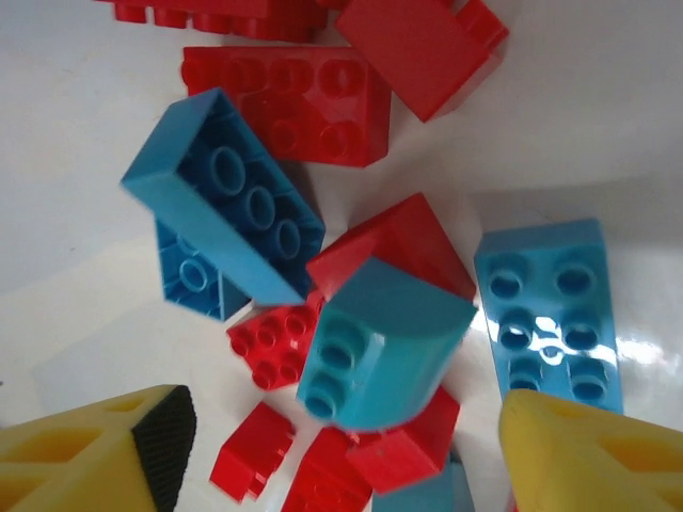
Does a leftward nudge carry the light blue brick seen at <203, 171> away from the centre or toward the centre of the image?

Away from the centre

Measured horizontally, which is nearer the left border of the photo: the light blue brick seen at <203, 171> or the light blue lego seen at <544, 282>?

The light blue brick

